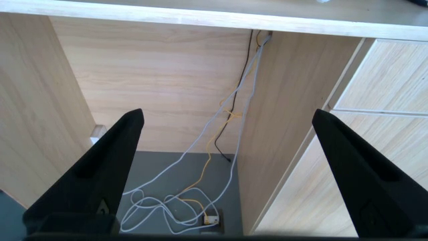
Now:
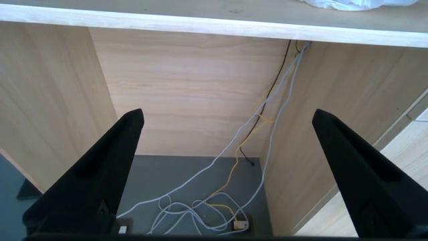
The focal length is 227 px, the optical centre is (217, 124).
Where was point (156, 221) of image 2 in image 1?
[126, 215]
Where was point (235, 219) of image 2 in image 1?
[205, 214]
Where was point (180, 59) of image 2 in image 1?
[145, 53]
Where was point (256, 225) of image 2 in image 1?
[226, 219]
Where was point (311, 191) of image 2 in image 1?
[267, 185]
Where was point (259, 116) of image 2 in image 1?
[228, 111]
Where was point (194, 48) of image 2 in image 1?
[158, 42]
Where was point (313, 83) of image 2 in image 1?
[271, 77]
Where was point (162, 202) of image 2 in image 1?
[135, 196]
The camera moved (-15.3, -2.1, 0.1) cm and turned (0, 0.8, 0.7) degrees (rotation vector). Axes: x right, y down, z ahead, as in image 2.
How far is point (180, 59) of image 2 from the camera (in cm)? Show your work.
Same point in image 1: (145, 53)
Lens distortion: small
With the camera's turn undone = (145, 53) rotated by (0, -0.8, -0.7) degrees = (141, 54)
Parallax in x = 141 - 180 = -39 px
Pixels from centre = 141 - 217 = -76 px
Depth = (focal length * move right - pixels from centre * move ahead) / parallax = (227 * (-15.3) - (-76) * 0.1) / (-39) = (-3473.1 - (-7.6)) / (-39) = -3465.5 / (-39) = 88.9 cm
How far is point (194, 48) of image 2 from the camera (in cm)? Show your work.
Same point in image 1: (158, 42)
Lens distortion: small
With the camera's turn undone = (158, 42) rotated by (0, -0.8, -0.7) degrees = (154, 42)
Parallax in x = 154 - 194 = -40 px
Pixels from centre = 154 - 217 = -63 px
Depth = (focal length * move right - pixels from centre * move ahead) / parallax = (227 * (-15.3) - (-63) * 0.1) / (-40) = (-3473.1 - (-6.3)) / (-40) = -3466.8 / (-40) = 86.7 cm
